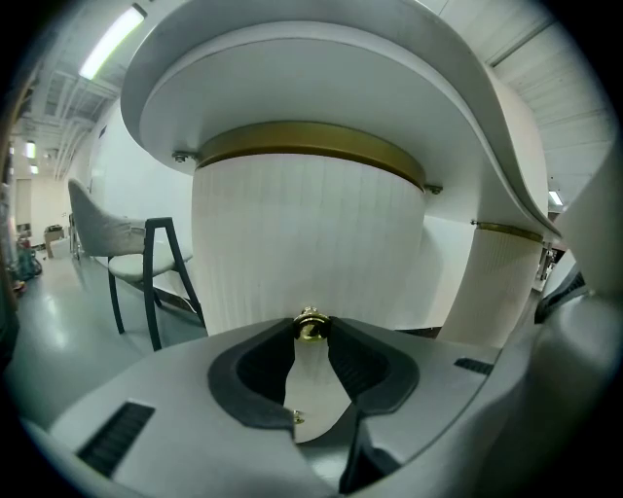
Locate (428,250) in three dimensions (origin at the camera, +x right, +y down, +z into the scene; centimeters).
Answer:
(59.6, 2.4, 62.4)

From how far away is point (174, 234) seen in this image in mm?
504

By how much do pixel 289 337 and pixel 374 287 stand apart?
0.077 m

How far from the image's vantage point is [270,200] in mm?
98

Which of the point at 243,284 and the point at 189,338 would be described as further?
the point at 189,338

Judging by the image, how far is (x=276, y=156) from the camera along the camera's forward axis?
93 mm

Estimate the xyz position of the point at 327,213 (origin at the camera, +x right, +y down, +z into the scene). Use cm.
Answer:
(1.2, -2.2, 10.0)

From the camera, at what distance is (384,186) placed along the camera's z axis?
0.342ft

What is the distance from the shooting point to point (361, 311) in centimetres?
11.6

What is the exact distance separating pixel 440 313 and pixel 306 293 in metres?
1.089

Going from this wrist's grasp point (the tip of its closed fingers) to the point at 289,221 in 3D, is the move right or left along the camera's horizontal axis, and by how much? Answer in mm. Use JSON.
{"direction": "left", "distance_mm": 22}

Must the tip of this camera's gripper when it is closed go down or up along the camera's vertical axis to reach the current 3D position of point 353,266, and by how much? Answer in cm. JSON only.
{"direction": "up", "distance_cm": 3.7}

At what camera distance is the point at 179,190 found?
25.97 inches

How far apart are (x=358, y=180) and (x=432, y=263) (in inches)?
32.12

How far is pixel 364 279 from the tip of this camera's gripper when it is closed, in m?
0.044

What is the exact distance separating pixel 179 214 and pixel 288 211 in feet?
3.174

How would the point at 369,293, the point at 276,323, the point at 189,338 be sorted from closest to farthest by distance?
the point at 276,323 < the point at 369,293 < the point at 189,338

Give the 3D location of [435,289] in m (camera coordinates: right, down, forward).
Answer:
(0.705, 0.247, 0.665)

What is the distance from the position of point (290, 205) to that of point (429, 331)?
118.6 centimetres

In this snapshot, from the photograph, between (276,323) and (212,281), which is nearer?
(276,323)

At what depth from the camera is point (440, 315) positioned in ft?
2.307

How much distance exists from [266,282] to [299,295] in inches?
1.05

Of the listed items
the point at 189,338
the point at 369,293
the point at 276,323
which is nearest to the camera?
the point at 276,323

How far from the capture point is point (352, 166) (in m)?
0.097

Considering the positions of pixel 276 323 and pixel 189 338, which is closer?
pixel 276 323

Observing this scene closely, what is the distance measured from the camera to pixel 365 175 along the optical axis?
99 mm

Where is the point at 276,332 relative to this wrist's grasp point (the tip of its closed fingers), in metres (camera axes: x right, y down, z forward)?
(-0.028, -0.002, -0.032)
